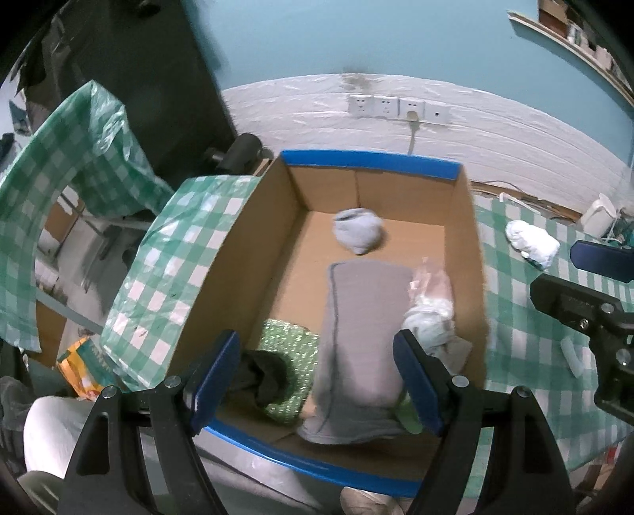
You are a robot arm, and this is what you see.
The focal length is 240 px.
the spot at [354, 106] distance from lens: 69.5 cm.
camera depth of the spot at [307, 117]: 78.3 cm.
the spot at [140, 311]/the spot at [137, 126] closer to camera: The spot at [140, 311].
the spot at [321, 236] farther than the spot at [302, 428] by: 16.7 cm.
the spot at [241, 228] depth estimate: 24.3 cm.
est. distance the spot at [140, 311] to the spot at [302, 428]: 33.5 cm.
